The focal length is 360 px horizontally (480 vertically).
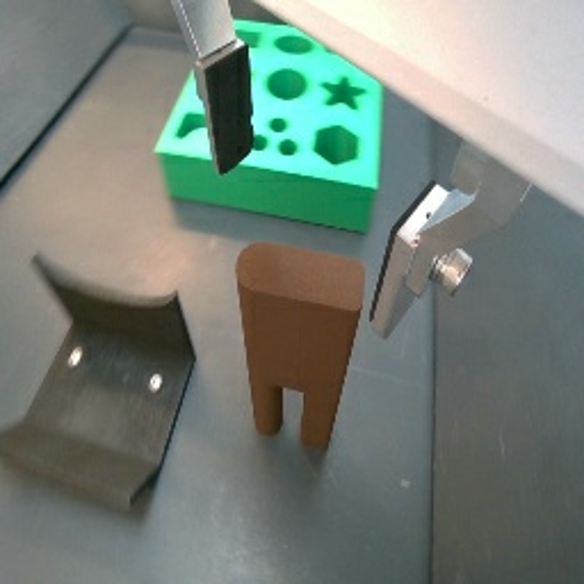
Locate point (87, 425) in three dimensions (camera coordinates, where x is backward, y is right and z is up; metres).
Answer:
(-0.283, -0.158, -0.080)

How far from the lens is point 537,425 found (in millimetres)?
229

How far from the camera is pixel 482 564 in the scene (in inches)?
8.67

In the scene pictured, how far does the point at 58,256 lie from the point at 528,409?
431 mm

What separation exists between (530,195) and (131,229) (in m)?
0.39

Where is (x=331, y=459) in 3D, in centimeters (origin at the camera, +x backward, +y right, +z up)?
(-28.1, 3.7, -10.0)

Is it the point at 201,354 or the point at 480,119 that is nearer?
the point at 480,119

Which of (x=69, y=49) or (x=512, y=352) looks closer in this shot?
(x=512, y=352)

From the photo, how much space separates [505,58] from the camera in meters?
0.06

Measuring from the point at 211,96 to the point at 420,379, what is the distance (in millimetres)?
258

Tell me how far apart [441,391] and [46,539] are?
312 mm

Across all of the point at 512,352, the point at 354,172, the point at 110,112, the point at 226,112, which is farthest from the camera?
the point at 110,112

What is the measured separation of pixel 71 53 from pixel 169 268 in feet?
1.10

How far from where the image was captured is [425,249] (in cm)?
10.6

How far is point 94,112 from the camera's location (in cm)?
48.2

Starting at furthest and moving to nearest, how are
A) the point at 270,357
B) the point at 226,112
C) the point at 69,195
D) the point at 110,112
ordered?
the point at 110,112, the point at 69,195, the point at 270,357, the point at 226,112

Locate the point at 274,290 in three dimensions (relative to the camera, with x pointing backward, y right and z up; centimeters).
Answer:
(-16.7, -0.5, 0.0)

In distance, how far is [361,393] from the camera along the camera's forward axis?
1.002 feet

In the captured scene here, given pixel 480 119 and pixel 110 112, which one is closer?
pixel 480 119

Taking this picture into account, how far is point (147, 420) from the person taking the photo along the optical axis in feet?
0.94

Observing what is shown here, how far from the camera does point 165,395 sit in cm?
29.6

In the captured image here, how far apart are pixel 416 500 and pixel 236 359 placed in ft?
0.55

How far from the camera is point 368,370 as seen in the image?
0.32 m
